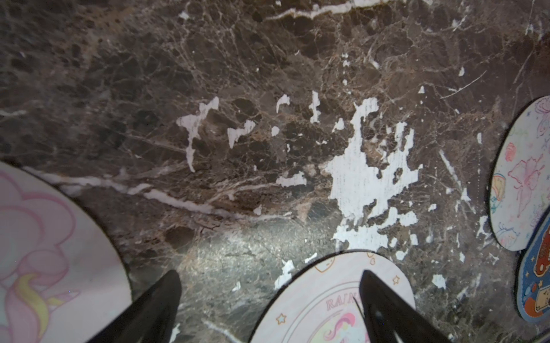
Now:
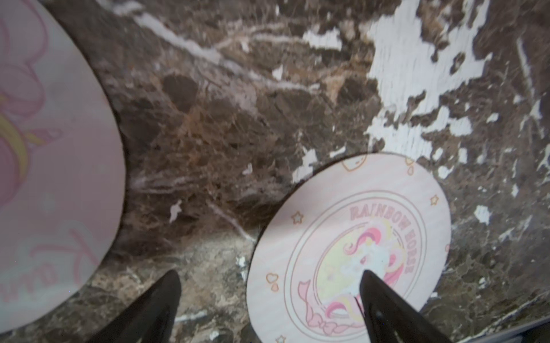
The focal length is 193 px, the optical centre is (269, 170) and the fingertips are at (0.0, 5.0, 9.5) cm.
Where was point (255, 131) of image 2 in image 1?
[241, 256]
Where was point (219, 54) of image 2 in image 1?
[210, 206]
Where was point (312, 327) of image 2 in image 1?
out of view
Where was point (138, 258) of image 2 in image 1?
out of view
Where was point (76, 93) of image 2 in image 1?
[94, 258]
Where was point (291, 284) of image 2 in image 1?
out of view
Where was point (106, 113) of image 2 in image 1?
[118, 267]
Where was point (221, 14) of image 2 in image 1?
[211, 178]
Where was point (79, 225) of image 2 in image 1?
out of view
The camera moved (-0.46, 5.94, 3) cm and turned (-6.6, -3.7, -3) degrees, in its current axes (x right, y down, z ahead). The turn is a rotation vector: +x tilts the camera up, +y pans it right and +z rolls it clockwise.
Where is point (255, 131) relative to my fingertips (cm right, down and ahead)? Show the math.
Match in image 1: (241, 256)
Lens distortion: small, but non-square pixels can throw off triangulation
Depth by eye ≈ 10.9 cm
Right of the camera = (x - centre x) × depth / focal length = (255 - 269) × 10.9 / 193 = -0.8 cm
Down from the camera = (y - centre y) × depth / focal length = (131 - 170) × 10.9 / 193 = -2.2 cm
From the fingertips = (right, down, depth) - fingertips = (-0.8, -2.2, 10.9) - (0.0, 5.0, 9.5) = (-0.8, -7.2, 1.4) cm
Between the fingers? no
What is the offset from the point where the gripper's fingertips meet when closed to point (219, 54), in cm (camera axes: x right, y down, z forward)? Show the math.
Match in image 1: (210, 206)
Lens distortion: small
Corrected for the turn = (210, 206) rotated by (6.6, 3.7, 3) degrees = (223, 180)
Shift in y = 180 - 54 = 126 px
Pixels from centre = 180 - 170 = 10 px
Depth = (focal length × move down - pixels from centre × move ahead) / shift = (193 × 5.94 - 10 × 3) / 126 = (1146.42 - 30) / 126 = 1116.42 / 126 = 8.9 cm
Right of the camera ≈ -2.3 cm
Down from the camera ≈ -5.1 cm
From the fingertips = (right, down, depth) - fingertips = (-2.3, -5.1, 8.9) - (0.0, 5.0, 9.5) = (-2.3, -10.1, -0.6) cm
Between the fingers? no
